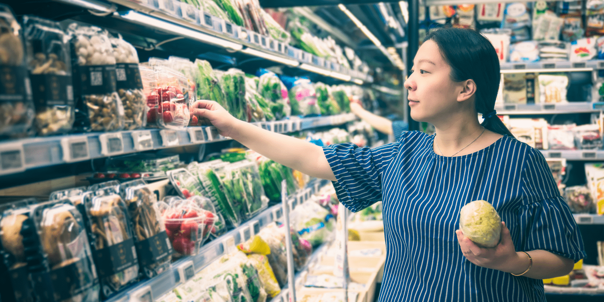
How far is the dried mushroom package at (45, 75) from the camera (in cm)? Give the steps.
Edge pixels: (42, 18), (56, 134)
Actual span ≈ 27.3 cm
Span in the image = √((56 − 42)² + (134 − 18)²) = 117 px
Focal length ≈ 410 px
Depth = focal length × actual span / span in the image = 410 × 27.3 / 117 = 95.7 cm
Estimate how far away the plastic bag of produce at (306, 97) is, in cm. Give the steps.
Edge pixels: (304, 78), (304, 115)
Actual span ≈ 29.1 cm
Span in the image = 115 − 78 = 37 px
Depth = focal length × actual span / span in the image = 410 × 29.1 / 37 = 322.5 cm
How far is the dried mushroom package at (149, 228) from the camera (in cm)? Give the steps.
Edge pixels: (135, 180), (160, 273)
Actual span ≈ 30.3 cm
Span in the image = √((160 − 135)² + (273 − 180)²) = 96 px
Depth = focal length × actual span / span in the image = 410 × 30.3 / 96 = 129.4 cm
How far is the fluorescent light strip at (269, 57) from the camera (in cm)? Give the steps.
Edge pixels: (241, 49), (298, 65)
Actual span ≈ 38.9 cm
Span in the image = √((298 − 241)² + (65 − 49)²) = 59 px
Depth = focal length × actual span / span in the image = 410 × 38.9 / 59 = 270.3 cm
